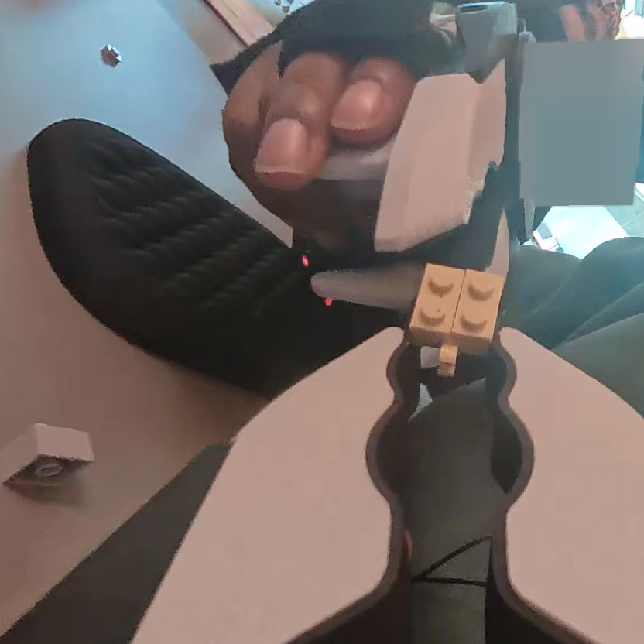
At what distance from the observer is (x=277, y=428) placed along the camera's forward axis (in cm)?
9.9

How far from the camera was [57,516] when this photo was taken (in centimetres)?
19.7

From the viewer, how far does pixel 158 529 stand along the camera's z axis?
0.08 metres

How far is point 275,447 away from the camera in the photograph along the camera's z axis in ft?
0.31

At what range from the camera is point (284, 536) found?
0.08 metres

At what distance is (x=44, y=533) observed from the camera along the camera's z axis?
7.51 inches

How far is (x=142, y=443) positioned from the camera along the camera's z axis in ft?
0.79

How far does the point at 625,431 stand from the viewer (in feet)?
0.29
